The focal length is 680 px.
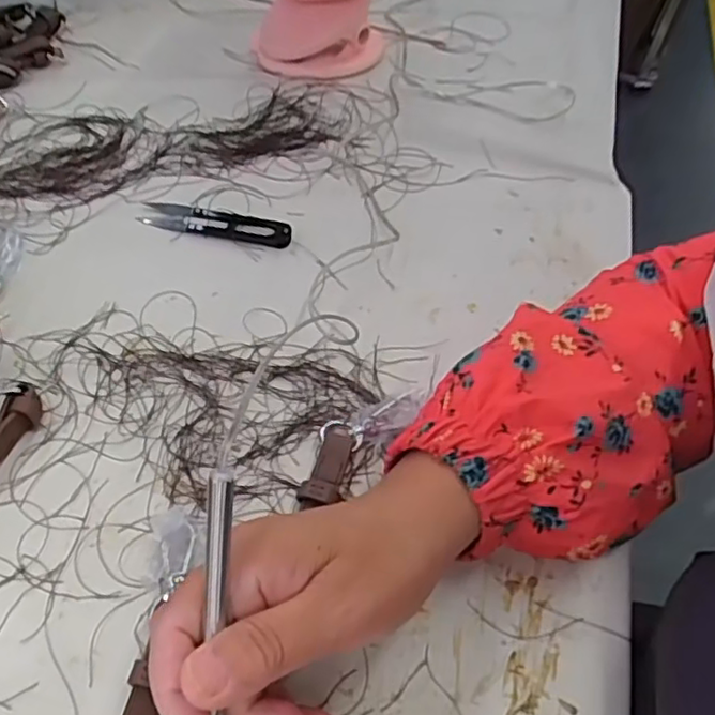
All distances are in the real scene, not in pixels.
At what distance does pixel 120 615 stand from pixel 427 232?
1.029 ft

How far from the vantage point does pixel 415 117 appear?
54.1 centimetres

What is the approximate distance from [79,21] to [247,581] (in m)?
0.513

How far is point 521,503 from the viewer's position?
297 mm

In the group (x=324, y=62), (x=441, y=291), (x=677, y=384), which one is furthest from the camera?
(x=324, y=62)

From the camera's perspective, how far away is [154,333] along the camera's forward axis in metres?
0.387

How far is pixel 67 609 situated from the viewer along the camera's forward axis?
0.283 metres

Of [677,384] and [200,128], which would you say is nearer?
[677,384]

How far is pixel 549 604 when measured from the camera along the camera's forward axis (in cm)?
33.0

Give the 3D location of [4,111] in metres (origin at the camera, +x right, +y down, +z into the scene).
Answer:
(-0.264, -0.184, 0.477)

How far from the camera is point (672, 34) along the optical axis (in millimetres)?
1934

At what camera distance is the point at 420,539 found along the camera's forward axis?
0.264 m

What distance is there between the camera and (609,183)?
54.7cm

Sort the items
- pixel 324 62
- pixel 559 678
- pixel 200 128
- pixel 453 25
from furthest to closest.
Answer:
pixel 453 25 > pixel 324 62 > pixel 200 128 > pixel 559 678

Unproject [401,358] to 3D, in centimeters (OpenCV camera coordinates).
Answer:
(2.3, 0.1, 41.0)

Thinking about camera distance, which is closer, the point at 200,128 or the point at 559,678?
the point at 559,678

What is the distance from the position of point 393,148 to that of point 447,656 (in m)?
0.361

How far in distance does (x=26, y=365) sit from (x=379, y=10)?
0.462 m

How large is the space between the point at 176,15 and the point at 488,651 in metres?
0.561

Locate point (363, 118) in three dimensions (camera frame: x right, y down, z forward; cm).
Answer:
(0.0, -18.0, 52.9)

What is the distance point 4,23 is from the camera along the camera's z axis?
1.616ft

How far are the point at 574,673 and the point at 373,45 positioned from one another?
0.494m
